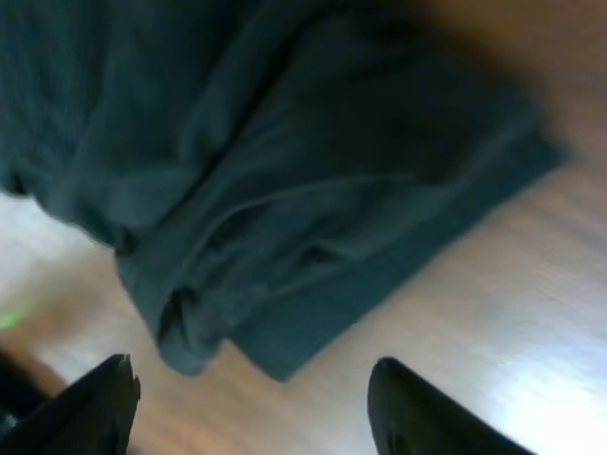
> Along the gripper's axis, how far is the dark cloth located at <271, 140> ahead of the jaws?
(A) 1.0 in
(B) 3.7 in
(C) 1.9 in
B
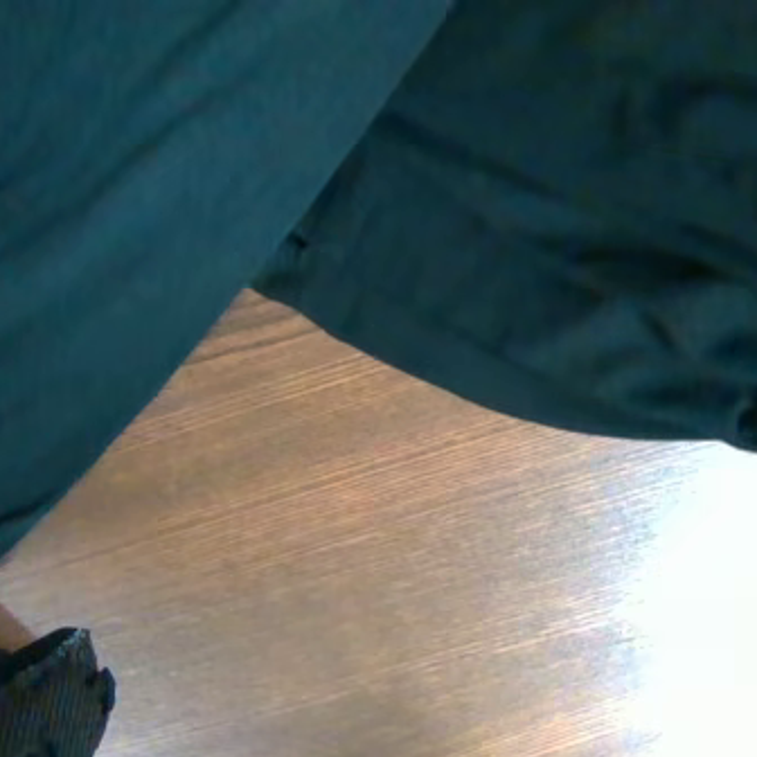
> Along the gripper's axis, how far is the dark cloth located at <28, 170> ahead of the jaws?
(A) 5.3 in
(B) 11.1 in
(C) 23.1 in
B
